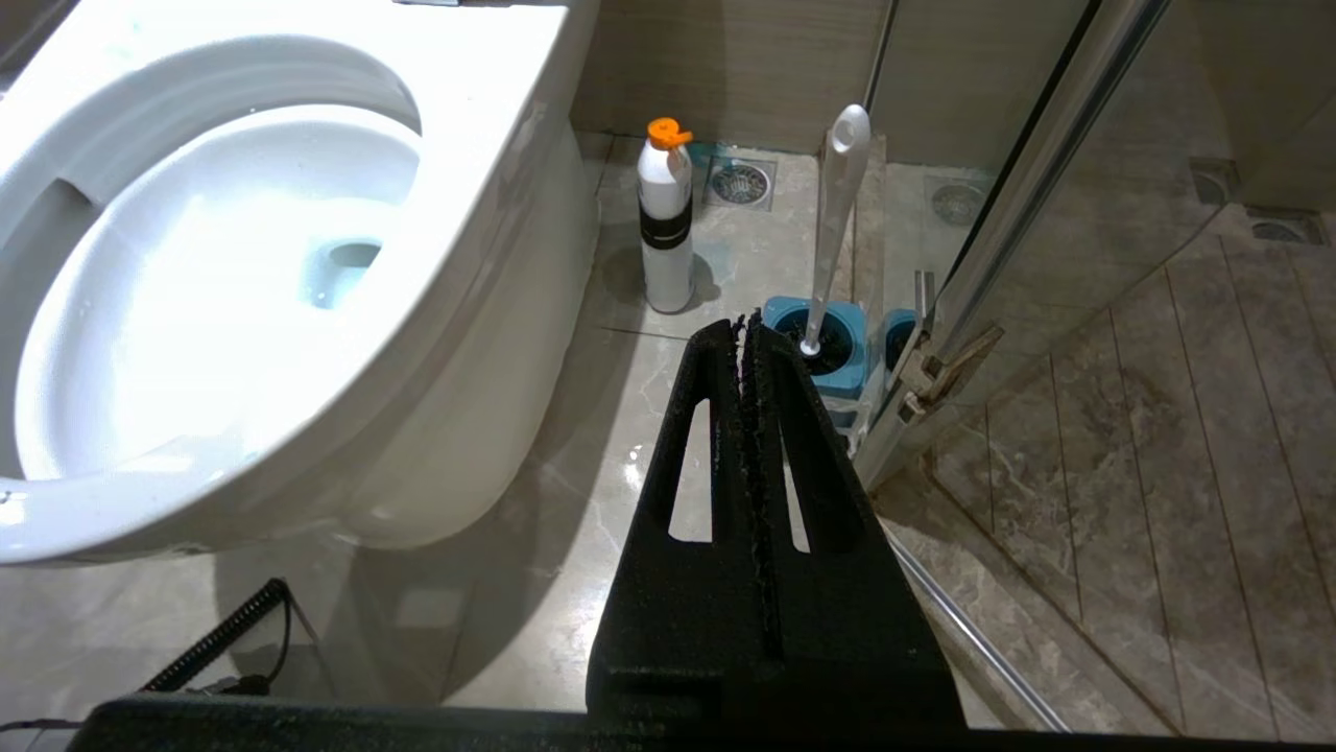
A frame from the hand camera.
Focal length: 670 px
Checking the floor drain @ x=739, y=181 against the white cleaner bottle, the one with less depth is the white cleaner bottle.
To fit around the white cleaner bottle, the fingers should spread 2.2 in.
